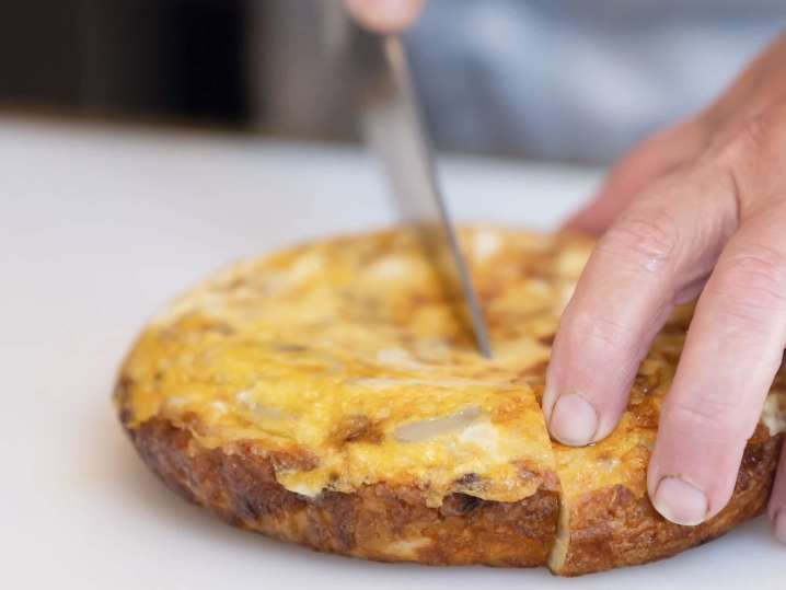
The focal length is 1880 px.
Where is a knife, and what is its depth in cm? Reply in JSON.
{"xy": [409, 155], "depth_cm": 54.1}
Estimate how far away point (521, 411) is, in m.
0.421
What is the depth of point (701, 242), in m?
0.435
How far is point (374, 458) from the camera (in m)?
0.415
